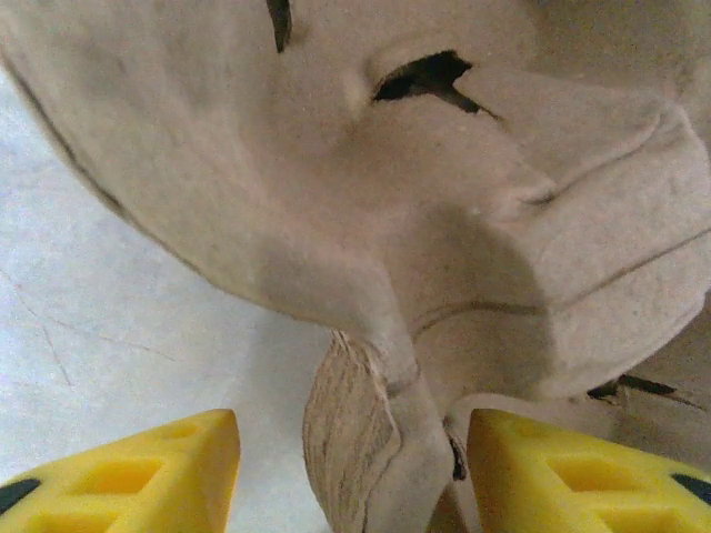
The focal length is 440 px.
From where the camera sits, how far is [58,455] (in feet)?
0.362

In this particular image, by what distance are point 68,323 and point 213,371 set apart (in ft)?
0.126

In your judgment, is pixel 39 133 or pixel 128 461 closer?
pixel 128 461

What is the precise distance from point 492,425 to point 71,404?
101 millimetres

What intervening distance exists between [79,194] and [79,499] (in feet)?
0.233

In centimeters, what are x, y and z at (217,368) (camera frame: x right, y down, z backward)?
(-3.7, 2.8, -12.3)

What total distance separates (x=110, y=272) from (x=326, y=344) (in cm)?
6.3

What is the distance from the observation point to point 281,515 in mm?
140

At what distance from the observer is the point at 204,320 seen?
119 millimetres

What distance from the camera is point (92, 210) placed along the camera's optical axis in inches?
4.09

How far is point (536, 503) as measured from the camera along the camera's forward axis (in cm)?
6.1

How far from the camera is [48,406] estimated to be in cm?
10.7

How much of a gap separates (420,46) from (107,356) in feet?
0.337

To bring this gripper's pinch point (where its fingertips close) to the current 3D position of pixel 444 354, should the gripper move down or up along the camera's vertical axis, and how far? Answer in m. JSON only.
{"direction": "up", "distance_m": 0.021}

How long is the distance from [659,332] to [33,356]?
130 millimetres

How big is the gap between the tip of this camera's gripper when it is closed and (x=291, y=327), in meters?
0.045

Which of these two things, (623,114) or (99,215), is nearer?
(623,114)

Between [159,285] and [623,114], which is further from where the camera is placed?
[159,285]

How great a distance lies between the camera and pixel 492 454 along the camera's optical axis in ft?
0.256

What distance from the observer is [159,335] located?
0.378 feet

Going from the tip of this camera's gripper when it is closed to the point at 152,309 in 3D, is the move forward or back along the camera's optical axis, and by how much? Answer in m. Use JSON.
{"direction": "forward", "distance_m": 0.021}

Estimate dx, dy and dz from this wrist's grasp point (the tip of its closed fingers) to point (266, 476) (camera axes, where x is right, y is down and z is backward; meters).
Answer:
(-0.027, 0.030, -0.043)

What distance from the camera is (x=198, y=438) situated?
0.247 feet

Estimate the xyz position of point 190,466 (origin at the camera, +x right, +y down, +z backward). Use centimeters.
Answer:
(-2.5, 3.1, -6.7)

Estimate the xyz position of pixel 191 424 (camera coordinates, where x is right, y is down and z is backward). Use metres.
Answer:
(-0.030, 0.030, -0.082)
